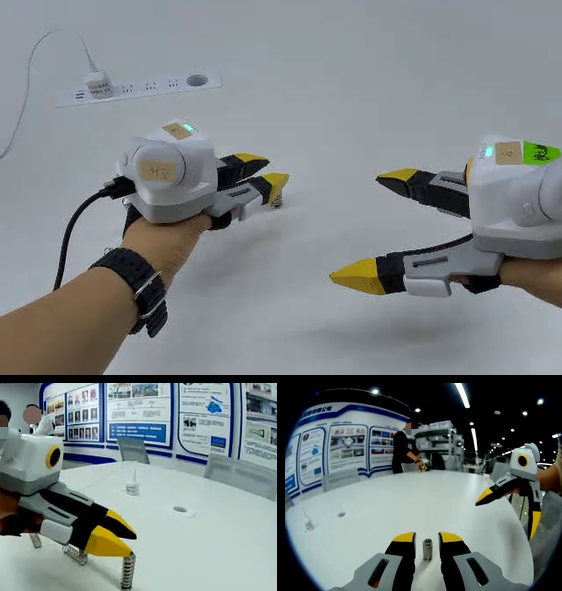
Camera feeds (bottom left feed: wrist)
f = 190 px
depth margin the spot at (x=247, y=542) over the spring near (x=128, y=572) - 0.17m
the spot at (x=178, y=447) depth (from camera) - 2.35m
the spot at (x=14, y=405) depth value - 3.76m
closer to camera (the spot at (x=197, y=499) vs the spot at (x=166, y=449)) - the spot at (x=197, y=499)
sensor-to-spot at (x=3, y=442) distance - 0.16m
lens-to-spot at (x=66, y=531) distance - 0.17m
spatial distance the spring near (x=128, y=572) to the spot at (x=3, y=442) - 0.21m
